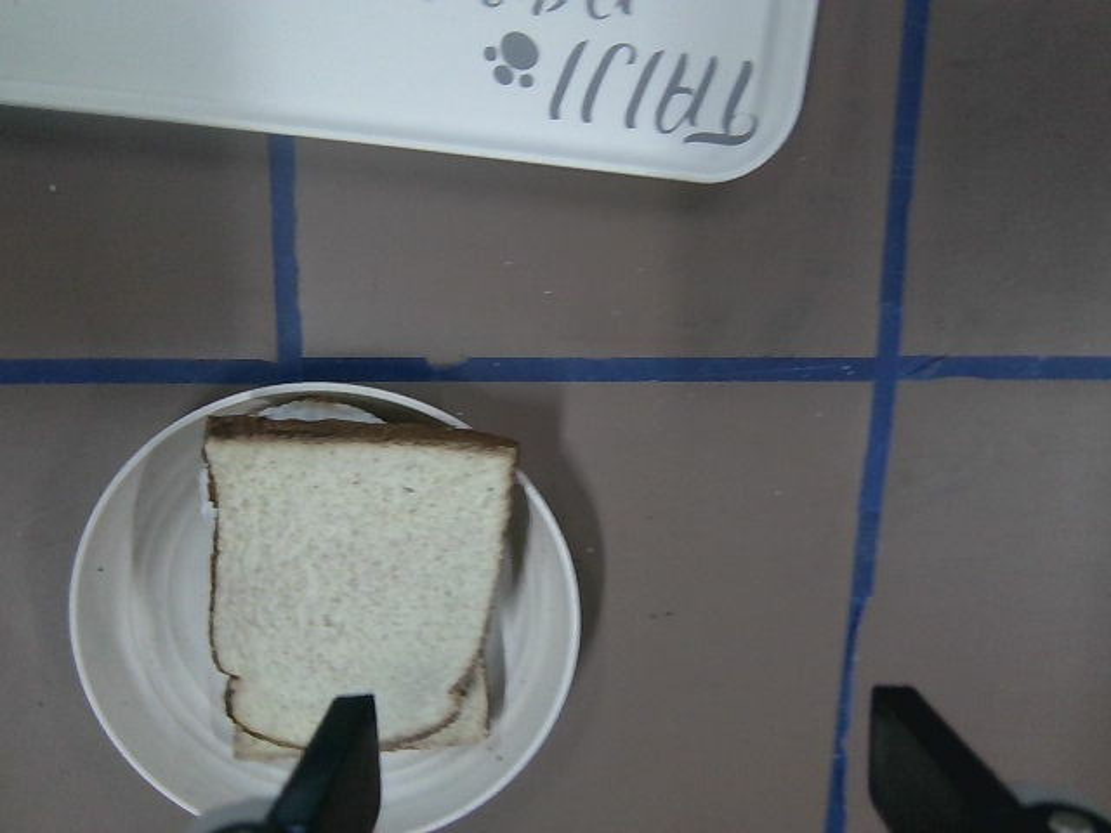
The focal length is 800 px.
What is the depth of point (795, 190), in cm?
32.2
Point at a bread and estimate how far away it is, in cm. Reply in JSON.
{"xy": [360, 533], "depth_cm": 29.8}
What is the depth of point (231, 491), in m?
0.283
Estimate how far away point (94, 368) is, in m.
0.321
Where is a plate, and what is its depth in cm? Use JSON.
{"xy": [151, 681], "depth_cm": 33.6}
